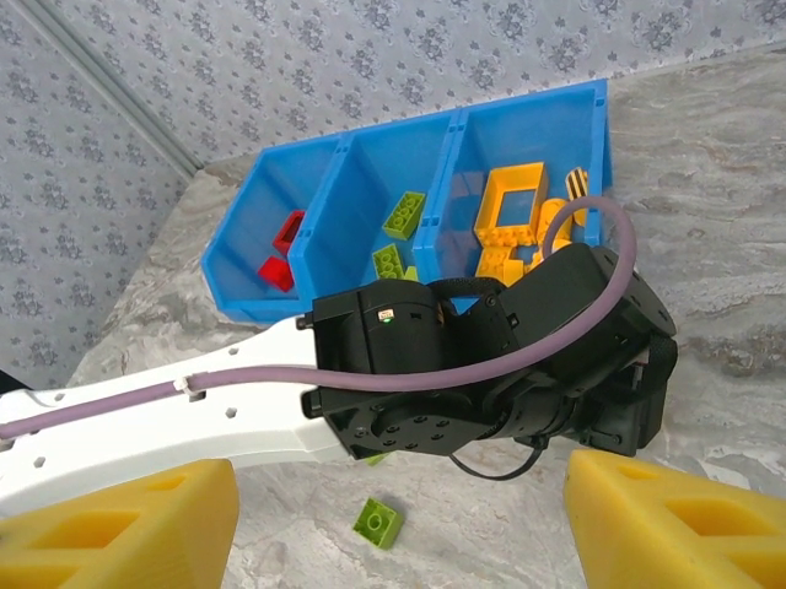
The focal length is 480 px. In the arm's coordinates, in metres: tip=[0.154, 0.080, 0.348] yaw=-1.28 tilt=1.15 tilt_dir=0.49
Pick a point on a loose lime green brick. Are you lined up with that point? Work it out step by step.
Loose lime green brick: pixel (377, 522)
Where the gripper would land if it went straight down: below the picture
Gap right in the picture ≈ -0.164 m
Gap up in the picture ≈ 0.074 m
Picture right, in the arm's axes = (cos(yaw), sin(yaw)) = (cos(-1.28), sin(-1.28)) = (0.287, -0.958)
Picture up, in the arm's axes = (-sin(yaw), cos(yaw)) = (0.958, 0.287)
Move = gap right × picture right + gap up × picture up = -0.164 × (0.287, -0.958) + 0.074 × (0.958, 0.287) = (0.024, 0.178) m
Target = tip + move = (0.154, 0.080) + (0.024, 0.178) = (0.178, 0.258) m
Length of the move = √(0.024² + 0.178²) = 0.180 m
Lined up (within 0.02 m)? 0.180 ≥ 0.02, so no
